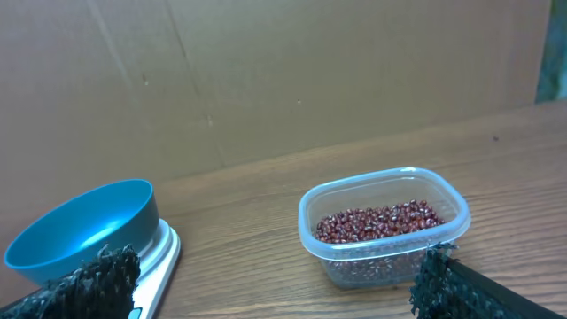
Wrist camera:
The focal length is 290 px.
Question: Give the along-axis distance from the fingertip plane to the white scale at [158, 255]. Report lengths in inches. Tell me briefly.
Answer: It's 8.1 inches.

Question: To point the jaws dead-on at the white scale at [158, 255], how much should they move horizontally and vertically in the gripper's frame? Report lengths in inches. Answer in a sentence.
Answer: It's 6.2 inches left and 7.6 inches down in the gripper's frame.

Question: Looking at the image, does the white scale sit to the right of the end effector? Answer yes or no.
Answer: No.

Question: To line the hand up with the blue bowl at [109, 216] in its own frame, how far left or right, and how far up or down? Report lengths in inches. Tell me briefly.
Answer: Shift 10.2 inches left and 7.4 inches down.

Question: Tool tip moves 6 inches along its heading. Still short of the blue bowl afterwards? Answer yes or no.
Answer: Yes.

